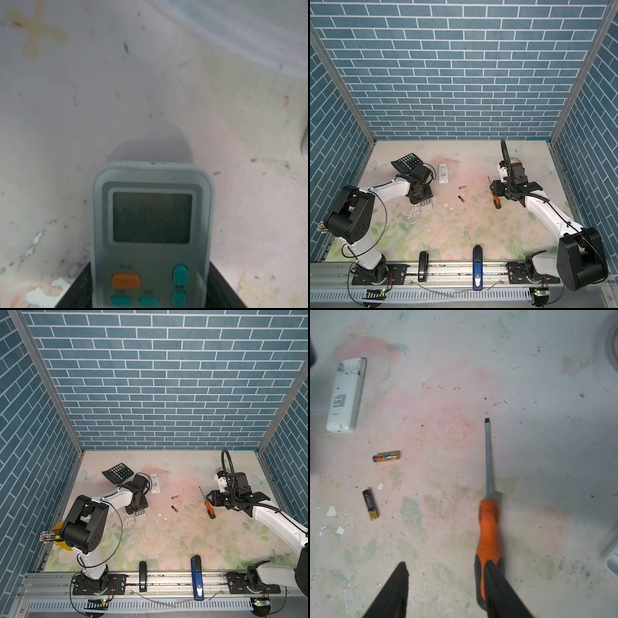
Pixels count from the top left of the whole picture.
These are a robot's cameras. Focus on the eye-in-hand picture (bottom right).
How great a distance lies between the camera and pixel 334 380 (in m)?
0.319

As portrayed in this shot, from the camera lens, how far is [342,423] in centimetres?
27.0

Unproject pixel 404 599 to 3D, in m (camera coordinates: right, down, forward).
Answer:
(-0.029, 0.061, 0.078)

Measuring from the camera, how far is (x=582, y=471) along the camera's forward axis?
202 millimetres

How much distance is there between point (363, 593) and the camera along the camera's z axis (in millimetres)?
221

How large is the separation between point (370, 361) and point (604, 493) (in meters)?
0.389

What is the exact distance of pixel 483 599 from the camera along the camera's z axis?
0.168 metres

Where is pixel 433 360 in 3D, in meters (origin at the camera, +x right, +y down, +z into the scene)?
(-0.049, -0.150, 0.274)

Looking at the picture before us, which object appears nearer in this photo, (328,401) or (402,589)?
(402,589)

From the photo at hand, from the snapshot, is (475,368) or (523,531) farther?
(475,368)

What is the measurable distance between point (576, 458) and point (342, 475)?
332 mm

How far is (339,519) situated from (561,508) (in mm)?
310

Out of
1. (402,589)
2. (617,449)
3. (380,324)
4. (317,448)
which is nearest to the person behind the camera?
(402,589)

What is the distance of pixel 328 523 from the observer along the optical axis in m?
0.256

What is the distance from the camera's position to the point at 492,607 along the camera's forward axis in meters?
0.079

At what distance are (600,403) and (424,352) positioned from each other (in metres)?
0.246

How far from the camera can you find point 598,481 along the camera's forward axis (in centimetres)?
19.7
